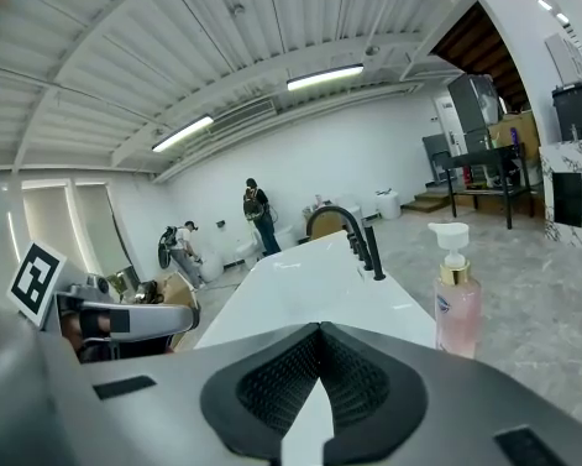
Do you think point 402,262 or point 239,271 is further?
point 239,271

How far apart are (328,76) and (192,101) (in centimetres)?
191.3

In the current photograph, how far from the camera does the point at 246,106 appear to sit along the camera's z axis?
278.3 centimetres

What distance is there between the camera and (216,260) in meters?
3.908

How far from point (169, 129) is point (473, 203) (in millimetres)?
4730

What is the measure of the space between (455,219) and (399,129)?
2.406 m

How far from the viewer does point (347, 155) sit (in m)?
3.482

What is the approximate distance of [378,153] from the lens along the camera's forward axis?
3387 mm

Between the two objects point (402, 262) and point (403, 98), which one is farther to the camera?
point (403, 98)

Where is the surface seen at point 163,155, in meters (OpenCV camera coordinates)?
(-2.725, -1.611, 3.495)

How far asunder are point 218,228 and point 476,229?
452.3cm

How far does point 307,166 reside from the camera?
363.0 centimetres

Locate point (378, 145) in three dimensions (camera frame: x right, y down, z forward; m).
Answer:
(1.757, -1.827, 3.351)

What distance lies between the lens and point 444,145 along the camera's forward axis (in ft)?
9.928

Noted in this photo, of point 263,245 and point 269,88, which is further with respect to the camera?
point 263,245

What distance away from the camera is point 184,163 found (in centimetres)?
356.3

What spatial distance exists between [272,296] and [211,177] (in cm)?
353.2

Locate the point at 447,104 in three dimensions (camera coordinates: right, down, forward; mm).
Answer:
(3531, -3067, 2894)

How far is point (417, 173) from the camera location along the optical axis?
3.342 metres

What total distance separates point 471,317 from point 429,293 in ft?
4.101

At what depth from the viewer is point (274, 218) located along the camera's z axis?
389.1 cm
